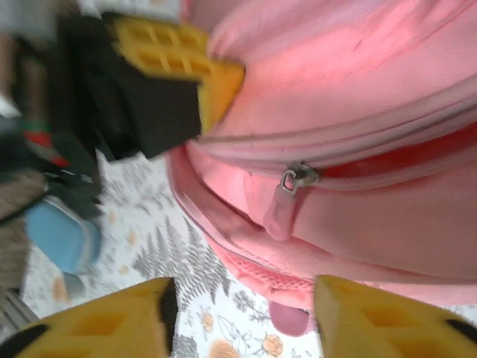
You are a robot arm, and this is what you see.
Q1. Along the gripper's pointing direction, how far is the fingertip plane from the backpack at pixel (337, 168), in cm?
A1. 4.7 cm

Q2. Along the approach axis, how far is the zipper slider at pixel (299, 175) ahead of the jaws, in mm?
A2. 49 mm

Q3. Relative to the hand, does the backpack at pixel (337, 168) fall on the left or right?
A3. right

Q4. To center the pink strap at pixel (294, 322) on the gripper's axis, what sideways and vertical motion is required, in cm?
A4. right by 4.2 cm / down by 13.0 cm

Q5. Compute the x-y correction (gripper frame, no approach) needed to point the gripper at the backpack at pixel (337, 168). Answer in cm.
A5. right by 4.1 cm / up by 2.2 cm

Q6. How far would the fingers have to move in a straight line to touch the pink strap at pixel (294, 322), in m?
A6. 0.164 m

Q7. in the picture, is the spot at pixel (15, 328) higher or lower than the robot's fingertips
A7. lower

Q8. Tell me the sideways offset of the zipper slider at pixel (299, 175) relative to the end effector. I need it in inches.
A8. right by 1.0 in

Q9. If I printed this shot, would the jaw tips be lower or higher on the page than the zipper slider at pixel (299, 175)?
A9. lower

